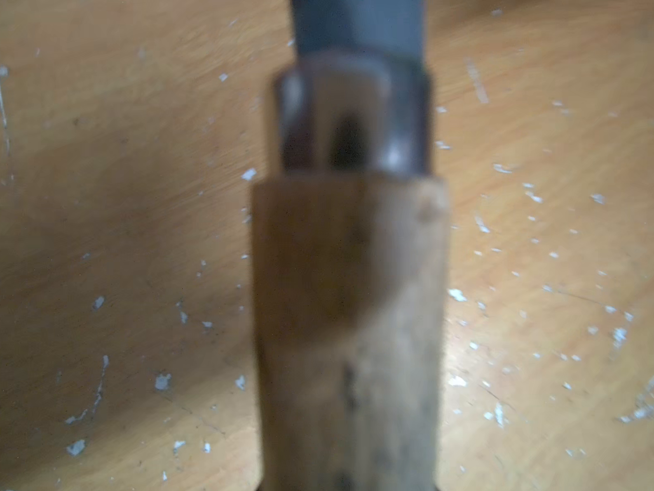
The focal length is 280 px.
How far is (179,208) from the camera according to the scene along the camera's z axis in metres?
0.162

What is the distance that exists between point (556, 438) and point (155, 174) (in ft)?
0.943

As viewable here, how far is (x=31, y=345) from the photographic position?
0.152m

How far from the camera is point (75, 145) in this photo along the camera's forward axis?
161mm

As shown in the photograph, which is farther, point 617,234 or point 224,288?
point 617,234

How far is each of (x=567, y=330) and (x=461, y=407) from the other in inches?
3.40

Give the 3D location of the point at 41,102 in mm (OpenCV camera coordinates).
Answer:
(-157, -73, 162)

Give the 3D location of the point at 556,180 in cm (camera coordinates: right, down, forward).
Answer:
(15.6, -4.1, 18.1)

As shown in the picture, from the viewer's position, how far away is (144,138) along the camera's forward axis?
0.538 feet

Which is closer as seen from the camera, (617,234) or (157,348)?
(157,348)

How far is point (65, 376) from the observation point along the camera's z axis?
152mm

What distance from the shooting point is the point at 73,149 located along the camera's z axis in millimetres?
161

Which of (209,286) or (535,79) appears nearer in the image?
(209,286)

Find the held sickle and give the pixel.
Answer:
(350, 319)

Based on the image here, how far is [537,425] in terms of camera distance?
6.61 inches

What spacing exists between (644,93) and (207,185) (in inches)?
12.17

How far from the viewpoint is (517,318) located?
0.172 meters

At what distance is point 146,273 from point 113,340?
0.037m
